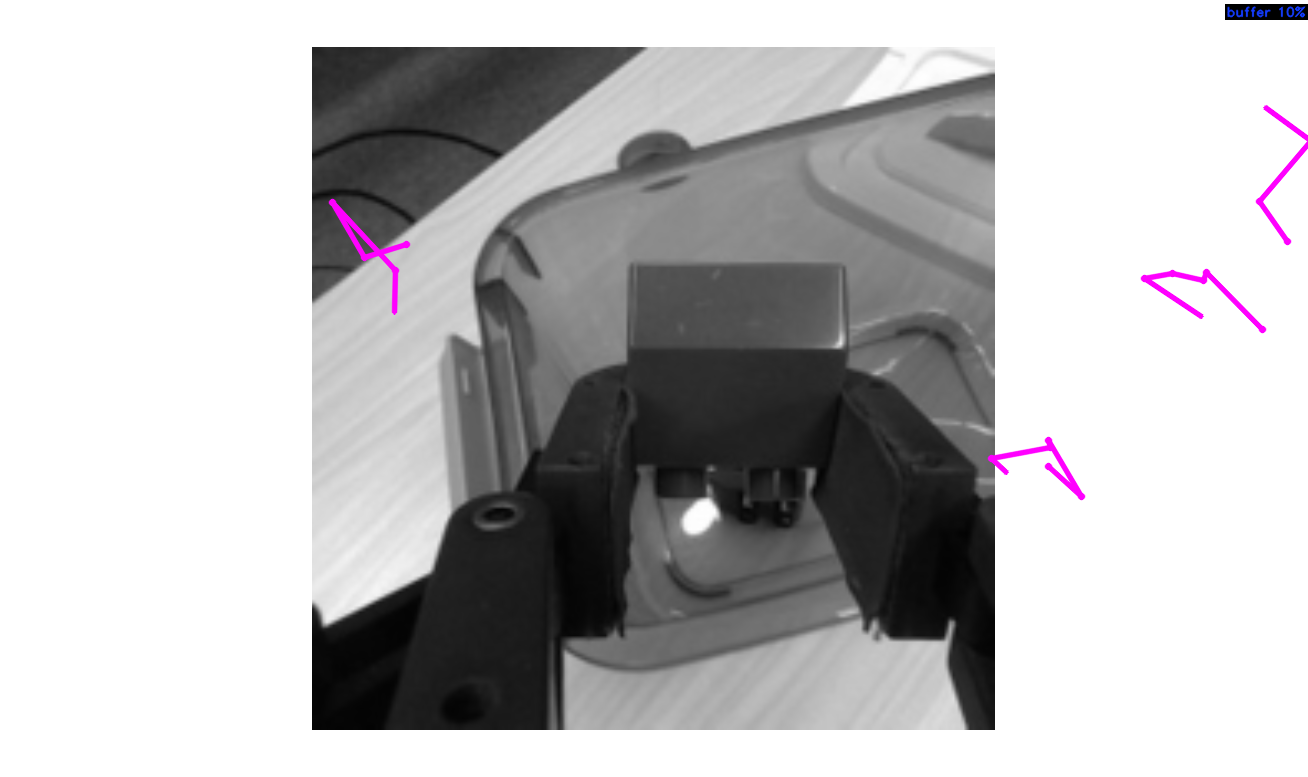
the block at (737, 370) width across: 3.3cm
